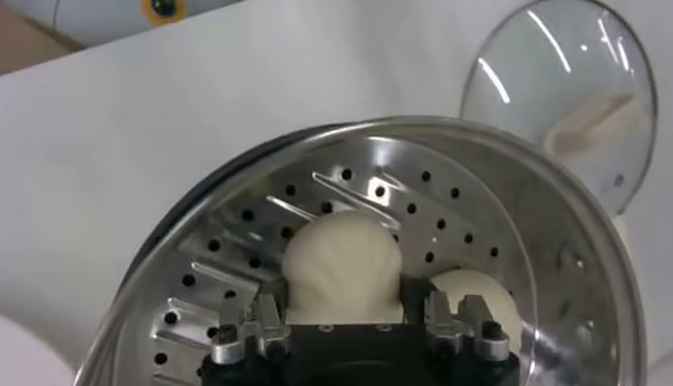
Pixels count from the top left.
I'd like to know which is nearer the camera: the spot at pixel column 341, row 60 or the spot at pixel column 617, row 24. the spot at pixel column 341, row 60
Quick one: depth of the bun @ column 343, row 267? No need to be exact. approx. 9 inches
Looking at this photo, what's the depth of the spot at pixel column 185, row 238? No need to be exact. approx. 8 inches
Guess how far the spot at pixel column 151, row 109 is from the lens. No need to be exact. approx. 13 inches
